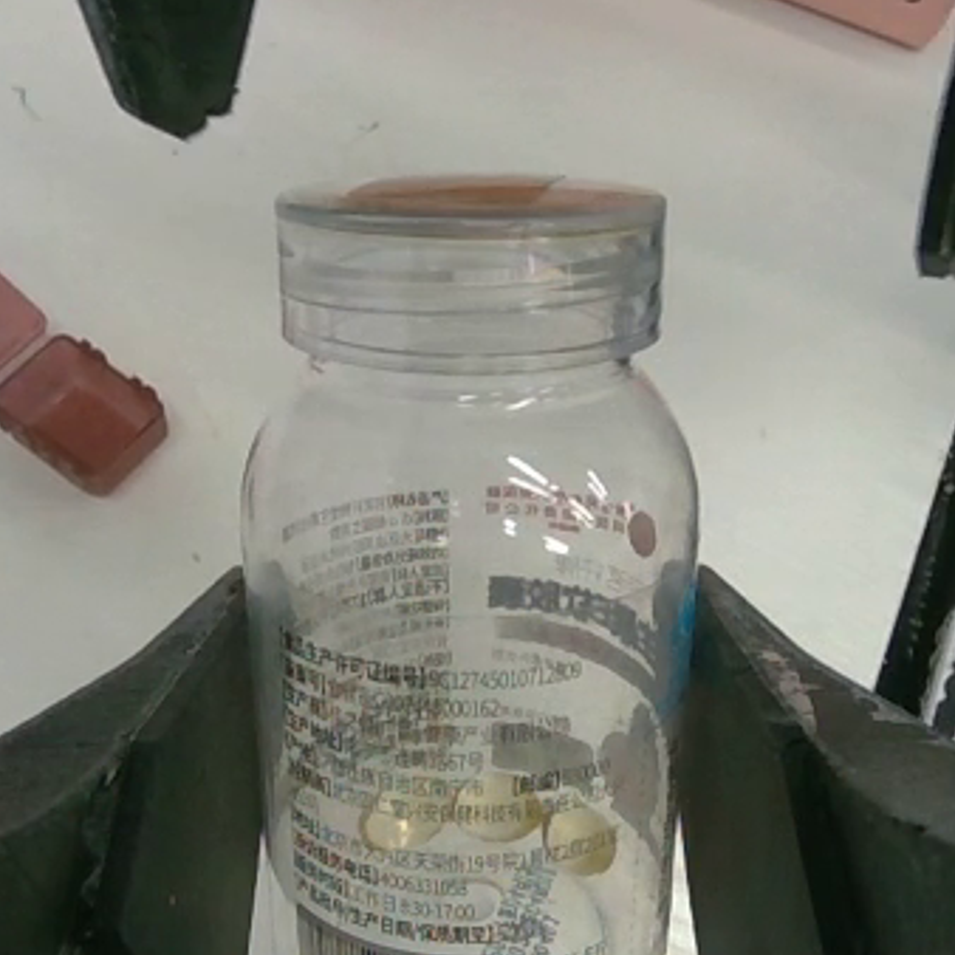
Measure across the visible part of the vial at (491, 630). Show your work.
Real span ≈ 4.6 cm
Edge pixels: (252, 630), (690, 630)
Span in pixels = 690 - 252 = 438 px
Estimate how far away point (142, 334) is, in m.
0.314
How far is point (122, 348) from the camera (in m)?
0.311
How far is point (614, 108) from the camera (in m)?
0.378
